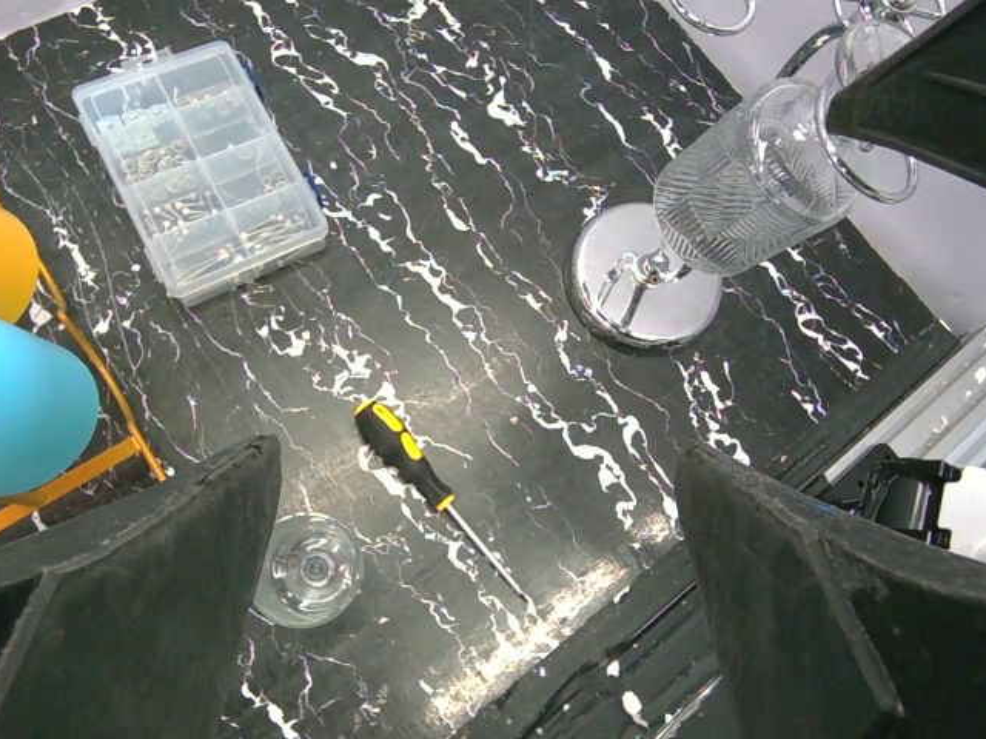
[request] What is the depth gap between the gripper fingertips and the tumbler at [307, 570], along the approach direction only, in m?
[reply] approximately 0.084 m
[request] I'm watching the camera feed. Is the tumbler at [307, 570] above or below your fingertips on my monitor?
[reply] below
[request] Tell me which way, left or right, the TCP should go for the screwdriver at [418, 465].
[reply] left
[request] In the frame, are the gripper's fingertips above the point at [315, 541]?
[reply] yes
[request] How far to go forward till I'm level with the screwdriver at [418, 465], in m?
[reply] approximately 0.196 m
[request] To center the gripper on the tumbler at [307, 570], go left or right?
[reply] left
